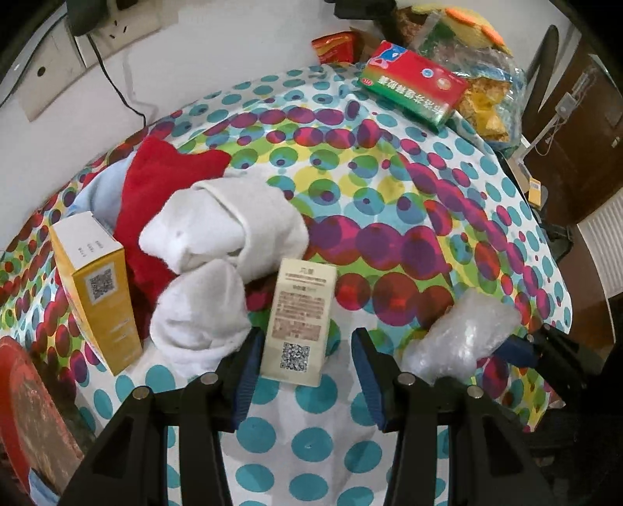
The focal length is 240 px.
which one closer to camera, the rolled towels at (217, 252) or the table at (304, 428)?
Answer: the rolled towels
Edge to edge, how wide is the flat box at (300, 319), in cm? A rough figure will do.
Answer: 3 cm
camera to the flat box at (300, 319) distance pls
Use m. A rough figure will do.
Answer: 0.11 m
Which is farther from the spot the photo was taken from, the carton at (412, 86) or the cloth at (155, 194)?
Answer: the carton
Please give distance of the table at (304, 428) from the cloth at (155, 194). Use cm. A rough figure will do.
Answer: 16 cm
